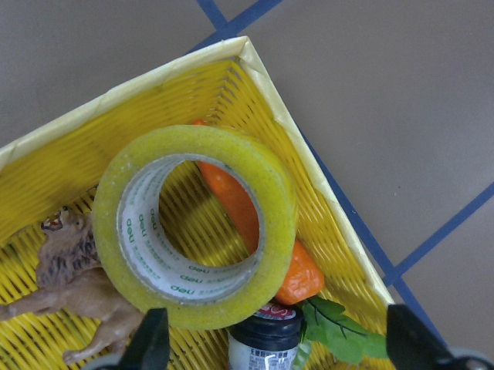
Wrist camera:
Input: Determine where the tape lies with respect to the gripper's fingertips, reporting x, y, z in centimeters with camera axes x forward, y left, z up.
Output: (3.3, 3.6, -0.2)
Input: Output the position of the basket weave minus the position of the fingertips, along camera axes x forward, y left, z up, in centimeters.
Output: (5.7, 2.9, 11.9)
